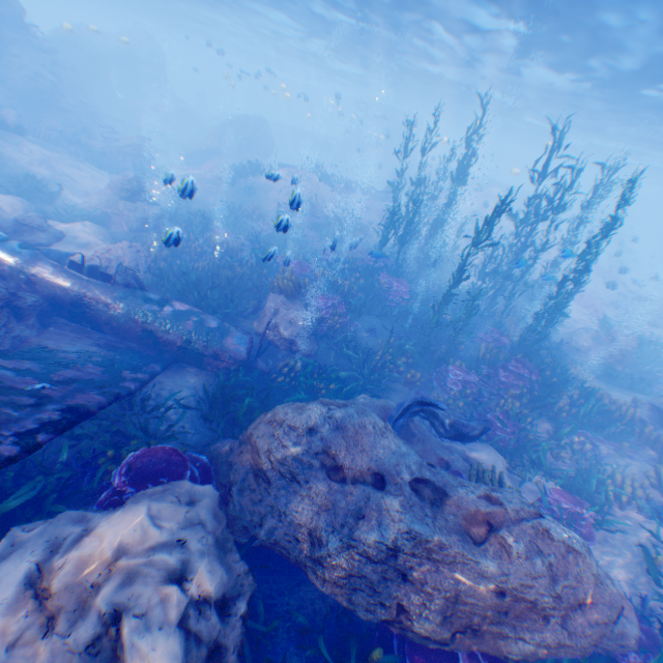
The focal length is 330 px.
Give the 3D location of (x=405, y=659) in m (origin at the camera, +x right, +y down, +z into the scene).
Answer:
(1.11, 4.91, 4.96)

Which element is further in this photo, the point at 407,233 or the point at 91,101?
the point at 91,101

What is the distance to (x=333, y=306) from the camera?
1180cm

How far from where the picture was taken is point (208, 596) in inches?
136

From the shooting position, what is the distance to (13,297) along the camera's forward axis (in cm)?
722

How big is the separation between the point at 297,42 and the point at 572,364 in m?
36.5

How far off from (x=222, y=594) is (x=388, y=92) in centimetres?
5264

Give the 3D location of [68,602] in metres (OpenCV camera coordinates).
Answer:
(-2.61, 2.69, 3.30)

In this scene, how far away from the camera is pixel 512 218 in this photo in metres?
13.0

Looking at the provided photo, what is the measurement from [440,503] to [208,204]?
20.7m

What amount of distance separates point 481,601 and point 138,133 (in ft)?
143

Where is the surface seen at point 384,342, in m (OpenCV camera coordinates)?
(2.04, 0.42, 12.65)

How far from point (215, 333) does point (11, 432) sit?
499 centimetres

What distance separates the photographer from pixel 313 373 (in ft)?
32.1

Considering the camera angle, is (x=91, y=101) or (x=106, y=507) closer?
(x=106, y=507)

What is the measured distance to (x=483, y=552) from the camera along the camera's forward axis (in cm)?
462

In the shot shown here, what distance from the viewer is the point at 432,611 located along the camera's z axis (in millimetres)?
4477

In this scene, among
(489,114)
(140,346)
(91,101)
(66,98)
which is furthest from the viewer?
(489,114)

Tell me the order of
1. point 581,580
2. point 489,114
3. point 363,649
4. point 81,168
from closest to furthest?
point 581,580, point 363,649, point 81,168, point 489,114

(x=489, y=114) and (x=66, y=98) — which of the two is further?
(x=489, y=114)

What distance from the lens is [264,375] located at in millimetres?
9703

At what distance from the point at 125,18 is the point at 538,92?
56988mm

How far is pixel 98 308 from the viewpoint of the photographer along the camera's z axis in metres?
8.20
